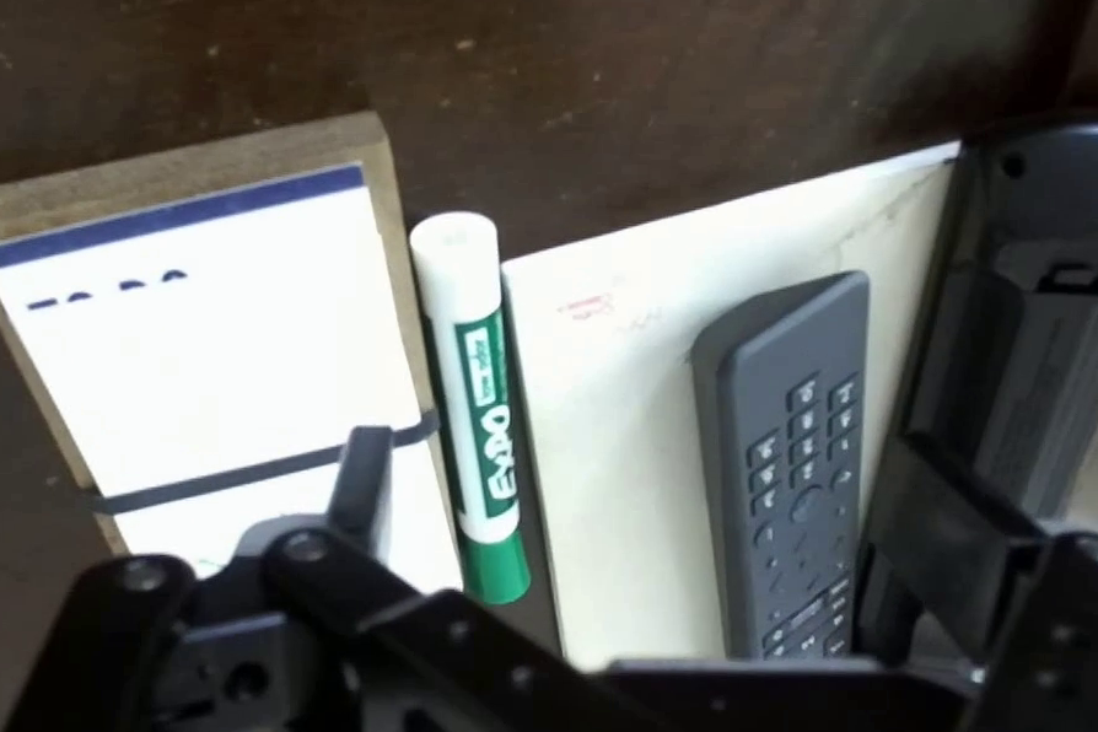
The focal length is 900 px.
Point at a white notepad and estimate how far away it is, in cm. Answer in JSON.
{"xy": [221, 371], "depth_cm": 18.6}
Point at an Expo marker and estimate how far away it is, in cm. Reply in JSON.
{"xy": [473, 396], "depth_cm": 20.7}
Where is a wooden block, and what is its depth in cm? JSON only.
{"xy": [172, 184], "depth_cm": 16.9}
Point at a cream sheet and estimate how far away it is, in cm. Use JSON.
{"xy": [614, 432], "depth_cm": 24.4}
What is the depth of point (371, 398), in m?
0.200
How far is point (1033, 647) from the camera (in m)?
0.090
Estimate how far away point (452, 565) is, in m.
0.236
